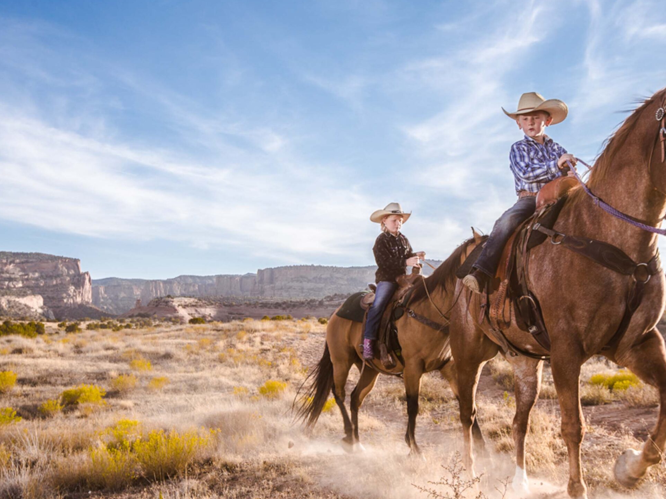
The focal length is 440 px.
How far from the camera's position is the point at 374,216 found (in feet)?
20.7

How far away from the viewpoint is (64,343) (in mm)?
23380

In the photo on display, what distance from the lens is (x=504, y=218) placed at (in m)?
3.84

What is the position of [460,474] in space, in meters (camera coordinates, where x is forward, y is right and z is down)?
(4.58, 1.38, 2.44)

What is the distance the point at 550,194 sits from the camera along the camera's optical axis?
11.5 feet

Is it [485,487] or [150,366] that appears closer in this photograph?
[485,487]

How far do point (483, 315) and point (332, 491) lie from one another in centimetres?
242

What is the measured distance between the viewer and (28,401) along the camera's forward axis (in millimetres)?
10977

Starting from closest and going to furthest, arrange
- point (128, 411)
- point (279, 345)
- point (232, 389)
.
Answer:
1. point (128, 411)
2. point (232, 389)
3. point (279, 345)

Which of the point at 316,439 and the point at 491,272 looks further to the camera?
the point at 316,439

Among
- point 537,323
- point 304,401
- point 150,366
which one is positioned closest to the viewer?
point 537,323

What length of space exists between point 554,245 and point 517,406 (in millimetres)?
2019

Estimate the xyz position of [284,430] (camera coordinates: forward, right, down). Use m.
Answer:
(7.80, -0.84, 3.20)

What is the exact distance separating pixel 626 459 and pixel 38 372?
16713mm

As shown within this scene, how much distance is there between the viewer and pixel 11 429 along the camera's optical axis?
24.6 feet

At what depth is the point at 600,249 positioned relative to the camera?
9.07ft

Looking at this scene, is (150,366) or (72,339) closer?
(150,366)

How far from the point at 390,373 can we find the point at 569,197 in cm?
365

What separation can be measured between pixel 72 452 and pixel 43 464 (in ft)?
2.49

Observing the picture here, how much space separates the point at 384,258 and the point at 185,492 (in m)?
3.61

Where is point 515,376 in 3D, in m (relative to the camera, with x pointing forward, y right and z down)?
(4.37, 1.89, 1.31)

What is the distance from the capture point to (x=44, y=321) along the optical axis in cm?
5699

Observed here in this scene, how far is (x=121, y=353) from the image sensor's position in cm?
1957
